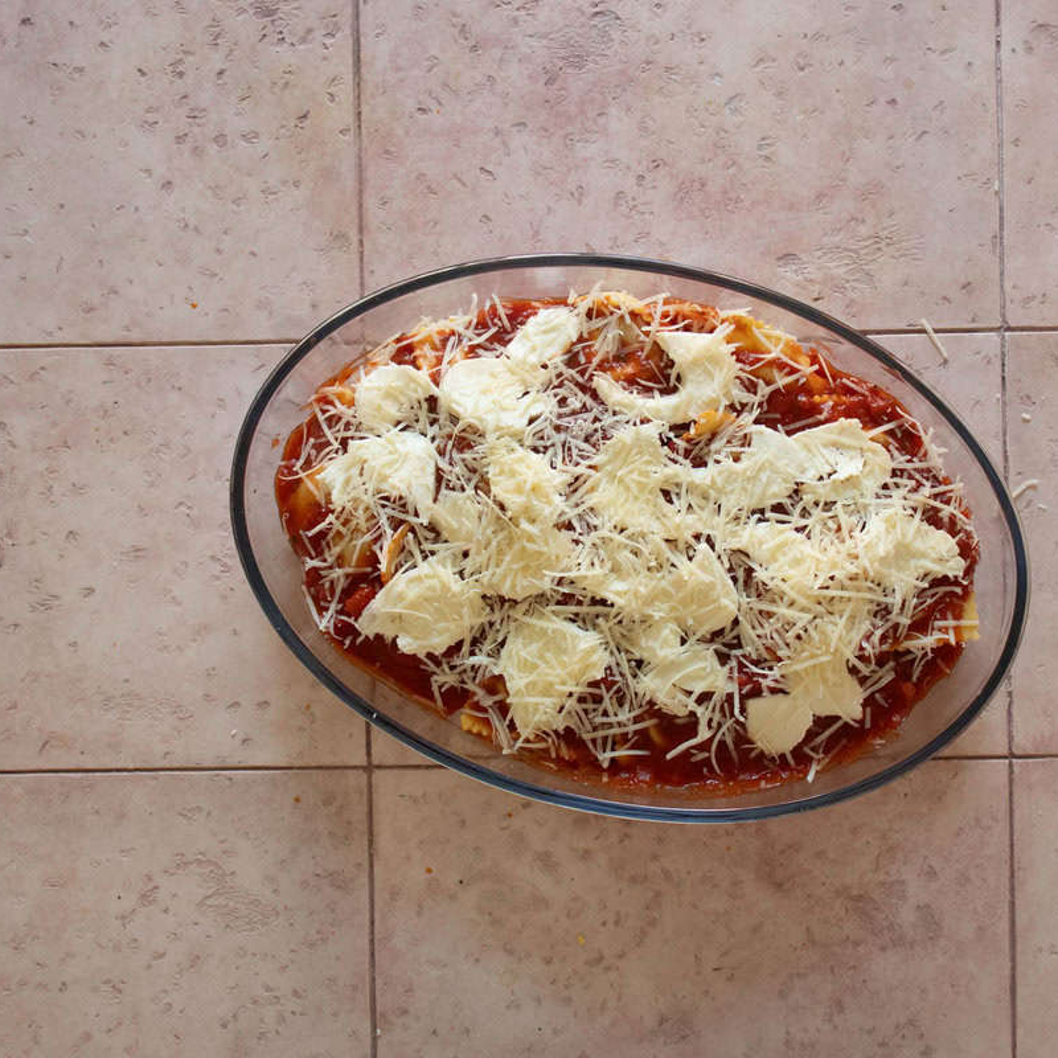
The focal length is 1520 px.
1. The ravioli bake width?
About 208 millimetres
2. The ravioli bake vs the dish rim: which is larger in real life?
The dish rim
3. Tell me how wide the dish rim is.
About 247 millimetres
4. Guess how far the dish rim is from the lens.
About 683 millimetres
